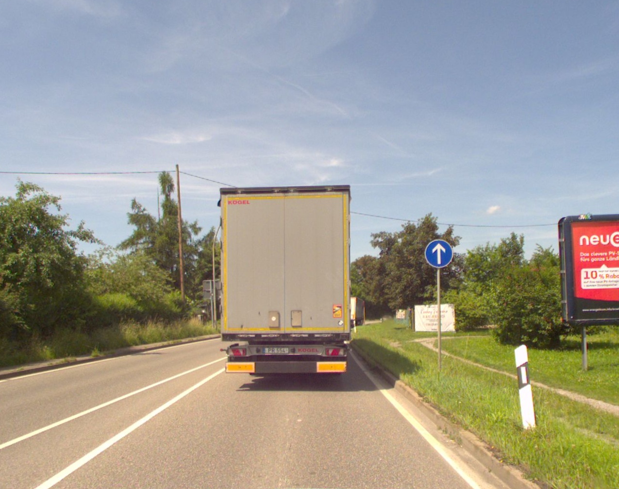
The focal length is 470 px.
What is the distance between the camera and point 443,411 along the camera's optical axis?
6.19 m

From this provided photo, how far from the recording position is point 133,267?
2637cm

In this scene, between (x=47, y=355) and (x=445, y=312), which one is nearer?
(x=47, y=355)

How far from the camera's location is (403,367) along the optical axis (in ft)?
35.4

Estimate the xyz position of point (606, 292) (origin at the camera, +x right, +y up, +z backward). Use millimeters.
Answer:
(7689, -1278, -12508)

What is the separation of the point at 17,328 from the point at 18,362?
6.89 ft

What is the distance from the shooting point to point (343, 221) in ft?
30.7

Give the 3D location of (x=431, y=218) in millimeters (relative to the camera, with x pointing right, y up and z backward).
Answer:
(9536, 1831, -38268)

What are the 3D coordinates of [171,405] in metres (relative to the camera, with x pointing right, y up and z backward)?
(-2.32, -2.65, -7.48)

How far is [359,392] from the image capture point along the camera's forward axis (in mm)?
8879

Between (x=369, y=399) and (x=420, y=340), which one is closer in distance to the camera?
(x=369, y=399)

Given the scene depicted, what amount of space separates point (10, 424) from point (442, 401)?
6154mm

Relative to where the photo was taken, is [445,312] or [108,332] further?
[445,312]

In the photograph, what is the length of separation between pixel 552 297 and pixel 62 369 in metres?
16.5

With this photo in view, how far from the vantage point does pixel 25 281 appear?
15.1 m

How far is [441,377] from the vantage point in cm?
851

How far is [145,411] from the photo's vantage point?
276 inches

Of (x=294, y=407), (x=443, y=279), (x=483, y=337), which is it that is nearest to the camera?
(x=294, y=407)

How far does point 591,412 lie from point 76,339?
53.4 feet

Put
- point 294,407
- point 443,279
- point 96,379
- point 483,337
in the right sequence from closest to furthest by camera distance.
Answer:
1. point 294,407
2. point 96,379
3. point 483,337
4. point 443,279

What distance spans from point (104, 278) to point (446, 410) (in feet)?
63.0

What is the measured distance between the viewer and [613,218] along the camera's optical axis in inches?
503

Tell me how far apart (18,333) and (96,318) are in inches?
187
